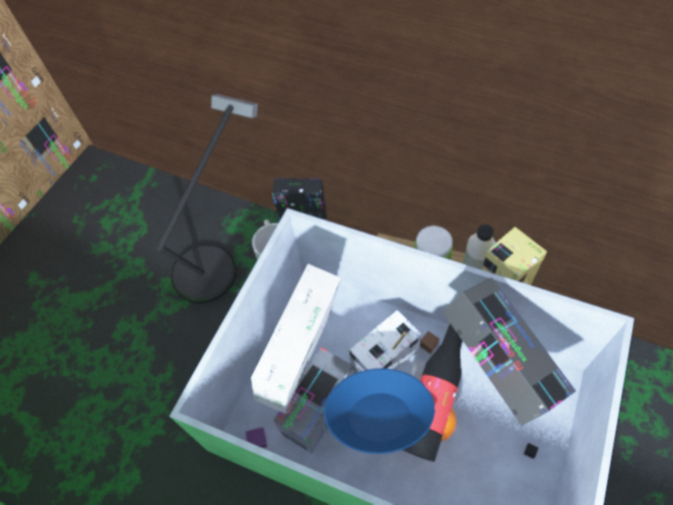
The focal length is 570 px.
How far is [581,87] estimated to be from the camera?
2.34 meters

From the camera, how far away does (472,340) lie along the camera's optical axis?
88.1cm

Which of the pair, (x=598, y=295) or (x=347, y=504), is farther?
(x=598, y=295)

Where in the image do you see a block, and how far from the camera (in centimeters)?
(429, 342), 107.7 centimeters

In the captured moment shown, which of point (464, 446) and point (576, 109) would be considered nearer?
point (464, 446)

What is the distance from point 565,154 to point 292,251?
4.866ft

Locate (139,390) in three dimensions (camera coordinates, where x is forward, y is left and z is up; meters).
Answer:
(1.095, 0.374, -0.262)

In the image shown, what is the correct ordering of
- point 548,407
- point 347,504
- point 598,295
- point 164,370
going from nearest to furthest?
point 548,407, point 347,504, point 164,370, point 598,295

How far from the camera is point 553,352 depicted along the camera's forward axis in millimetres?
1045

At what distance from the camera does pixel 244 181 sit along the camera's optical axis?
7.169ft

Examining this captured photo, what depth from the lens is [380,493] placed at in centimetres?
96.8

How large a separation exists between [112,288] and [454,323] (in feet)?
2.40

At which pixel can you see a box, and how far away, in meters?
[508, 352], 0.830 meters

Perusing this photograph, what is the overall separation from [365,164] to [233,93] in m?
0.69

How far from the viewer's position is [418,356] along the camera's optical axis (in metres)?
1.09

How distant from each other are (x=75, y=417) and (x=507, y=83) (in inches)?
80.65

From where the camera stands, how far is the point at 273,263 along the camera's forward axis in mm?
1019

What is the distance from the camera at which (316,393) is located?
96.6 centimetres

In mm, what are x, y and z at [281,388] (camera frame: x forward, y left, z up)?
(810, 77, -192)
